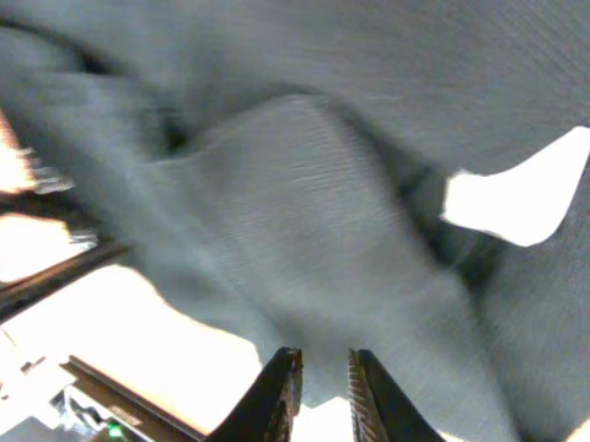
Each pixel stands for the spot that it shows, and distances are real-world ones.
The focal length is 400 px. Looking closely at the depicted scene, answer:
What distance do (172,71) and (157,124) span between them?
0.028 m

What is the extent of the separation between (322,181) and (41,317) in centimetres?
47.1

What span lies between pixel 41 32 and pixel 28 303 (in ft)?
0.406

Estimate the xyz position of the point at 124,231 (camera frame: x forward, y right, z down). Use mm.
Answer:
(216, -89, 5)

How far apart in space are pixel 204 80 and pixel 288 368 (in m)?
0.116

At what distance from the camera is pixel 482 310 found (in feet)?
0.438

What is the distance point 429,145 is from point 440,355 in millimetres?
82

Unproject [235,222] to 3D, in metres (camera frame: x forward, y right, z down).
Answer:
(0.173, -0.025, 0.001)

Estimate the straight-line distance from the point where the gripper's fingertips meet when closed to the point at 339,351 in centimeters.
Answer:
8.8

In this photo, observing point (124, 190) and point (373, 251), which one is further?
point (124, 190)

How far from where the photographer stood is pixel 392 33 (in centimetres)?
10.6

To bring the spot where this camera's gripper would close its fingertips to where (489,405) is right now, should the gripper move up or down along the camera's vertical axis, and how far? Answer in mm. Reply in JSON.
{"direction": "down", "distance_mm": 36}

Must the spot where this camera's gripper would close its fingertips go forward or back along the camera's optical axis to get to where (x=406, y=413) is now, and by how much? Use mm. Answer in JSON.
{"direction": "back", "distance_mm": 34}

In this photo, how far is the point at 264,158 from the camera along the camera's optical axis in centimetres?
15.2

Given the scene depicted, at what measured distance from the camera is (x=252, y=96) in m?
0.143

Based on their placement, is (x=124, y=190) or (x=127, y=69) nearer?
(x=127, y=69)

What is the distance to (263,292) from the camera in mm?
184

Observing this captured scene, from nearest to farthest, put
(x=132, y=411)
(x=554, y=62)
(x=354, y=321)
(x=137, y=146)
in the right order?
(x=554, y=62) < (x=354, y=321) < (x=137, y=146) < (x=132, y=411)

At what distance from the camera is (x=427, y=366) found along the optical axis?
0.499 ft

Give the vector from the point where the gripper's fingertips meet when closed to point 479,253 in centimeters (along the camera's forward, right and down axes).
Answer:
(3.0, 5.3, -2.4)

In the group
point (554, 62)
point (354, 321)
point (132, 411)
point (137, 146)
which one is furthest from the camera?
point (132, 411)

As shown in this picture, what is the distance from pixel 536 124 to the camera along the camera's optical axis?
0.318 ft

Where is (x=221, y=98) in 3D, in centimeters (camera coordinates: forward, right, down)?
(15.3, -2.7, -4.6)

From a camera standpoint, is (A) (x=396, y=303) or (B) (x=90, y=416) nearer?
(A) (x=396, y=303)

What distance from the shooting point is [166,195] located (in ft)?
0.616

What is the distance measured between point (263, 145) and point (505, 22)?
0.289ft

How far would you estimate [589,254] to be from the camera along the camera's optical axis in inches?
4.07
